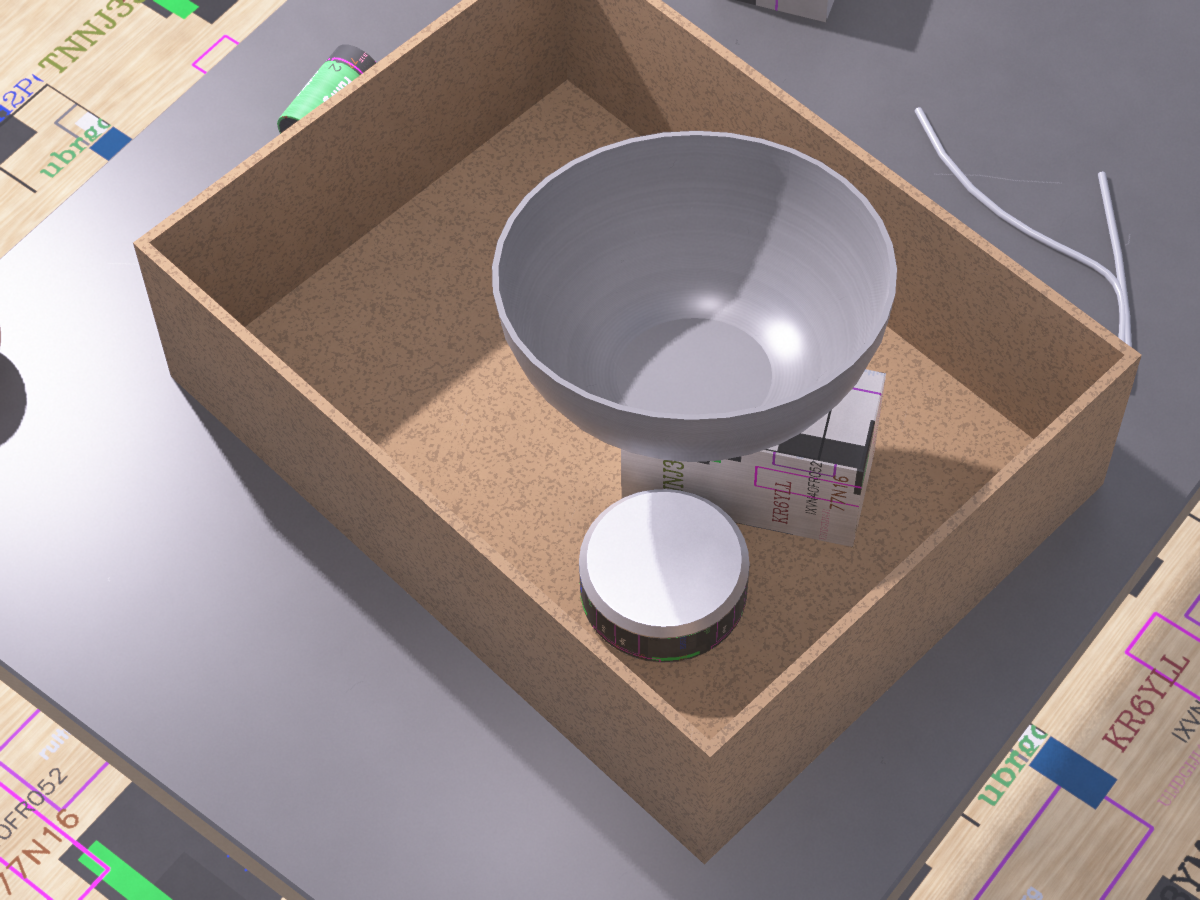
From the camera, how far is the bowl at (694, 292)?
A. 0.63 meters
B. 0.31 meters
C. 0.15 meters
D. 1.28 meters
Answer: D
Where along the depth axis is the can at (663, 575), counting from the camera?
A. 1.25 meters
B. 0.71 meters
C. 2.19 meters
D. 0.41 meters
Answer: A
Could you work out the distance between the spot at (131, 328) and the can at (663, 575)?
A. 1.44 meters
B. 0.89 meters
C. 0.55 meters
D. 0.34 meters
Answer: D
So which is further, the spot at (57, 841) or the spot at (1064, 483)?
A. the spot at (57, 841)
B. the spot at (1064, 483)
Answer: A
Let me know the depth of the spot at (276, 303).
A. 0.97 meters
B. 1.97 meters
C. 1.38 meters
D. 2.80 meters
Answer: C
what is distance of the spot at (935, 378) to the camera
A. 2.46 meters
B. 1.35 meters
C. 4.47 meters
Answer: B
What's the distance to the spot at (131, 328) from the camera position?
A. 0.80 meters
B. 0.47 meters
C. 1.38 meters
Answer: C
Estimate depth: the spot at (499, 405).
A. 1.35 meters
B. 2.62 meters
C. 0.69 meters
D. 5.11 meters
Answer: A
